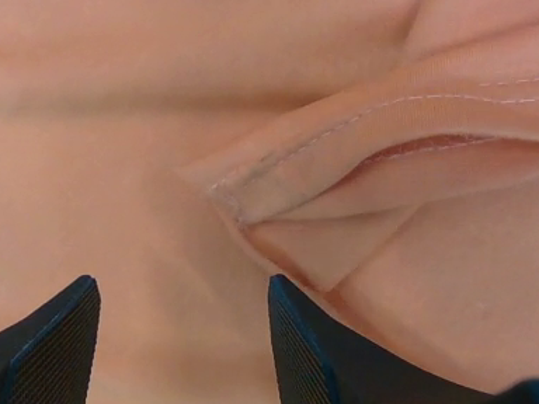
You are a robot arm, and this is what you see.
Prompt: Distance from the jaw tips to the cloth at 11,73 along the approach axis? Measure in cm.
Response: Roughly 7.1 centimeters ahead of the tips.

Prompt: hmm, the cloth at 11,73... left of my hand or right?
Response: It's left for the cloth at 11,73.

